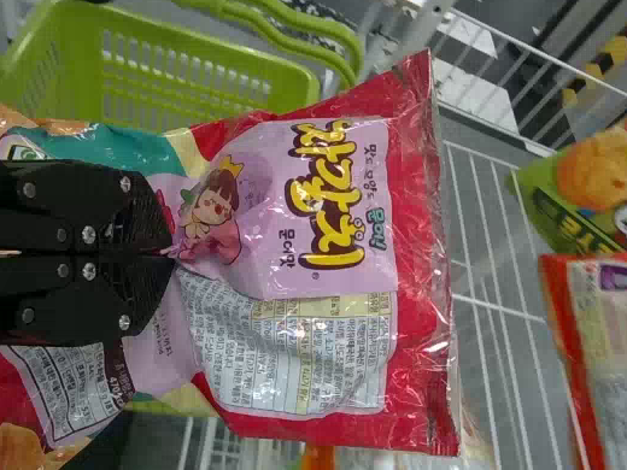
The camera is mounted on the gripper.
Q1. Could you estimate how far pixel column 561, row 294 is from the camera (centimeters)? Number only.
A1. 33.7

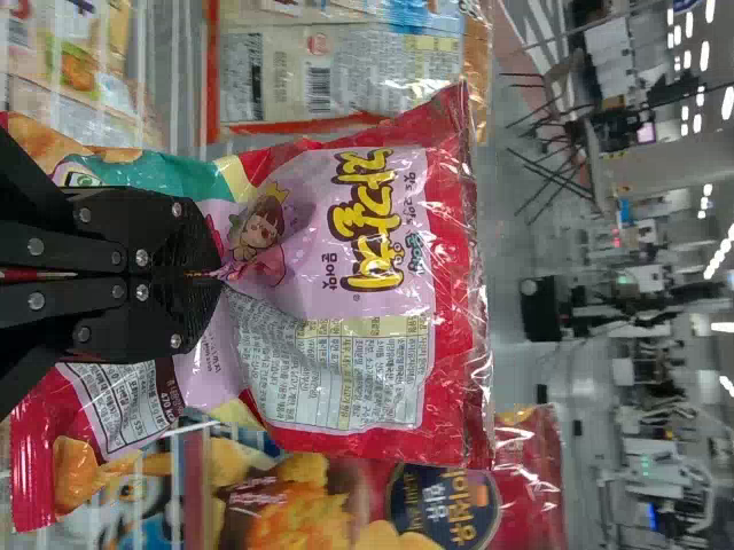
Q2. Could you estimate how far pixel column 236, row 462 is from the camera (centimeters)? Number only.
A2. 30.3

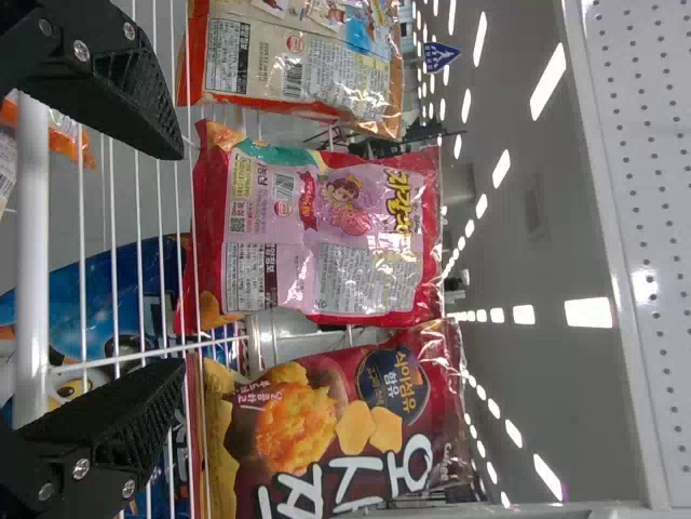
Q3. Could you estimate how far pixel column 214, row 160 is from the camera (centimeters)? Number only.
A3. 34.3

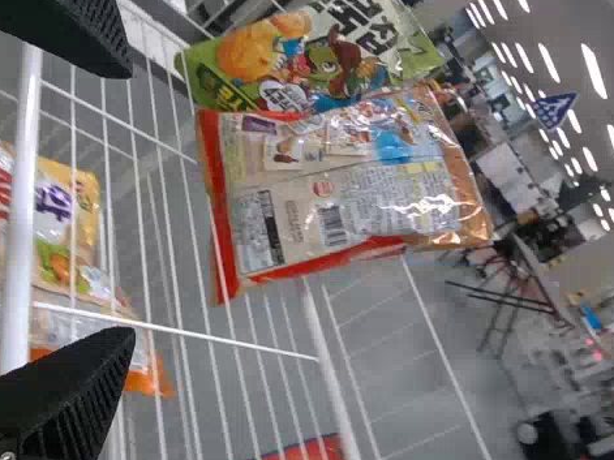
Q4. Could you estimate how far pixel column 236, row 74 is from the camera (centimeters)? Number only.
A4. 48.3

